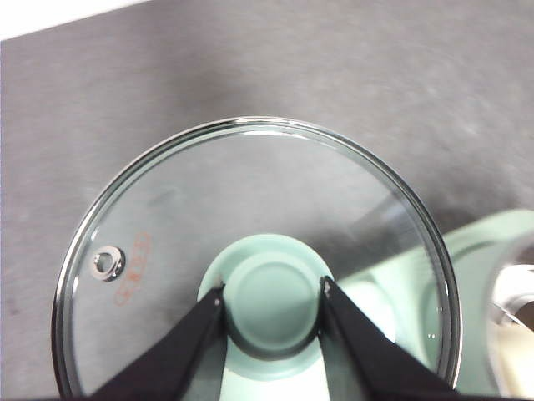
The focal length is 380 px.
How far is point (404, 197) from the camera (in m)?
0.161
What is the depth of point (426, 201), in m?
0.402
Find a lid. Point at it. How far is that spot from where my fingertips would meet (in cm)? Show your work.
Where the fingertips would meet: pixel (276, 292), depth: about 12.3 cm
Lid: pixel (318, 209), depth: about 38.7 cm
Ahead = object depth - fingertip depth = 38.7 - 12.3 = 26.4 cm
Right of the fingertips: about 4.5 cm
Down from the fingertips: about -2.1 cm
Distance = sqrt(ahead^2 + right^2 + down^2) = sqrt(26.4^2 + 4.5^2 + (-2.1)^2) = 26.9 cm
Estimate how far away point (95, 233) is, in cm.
14.7
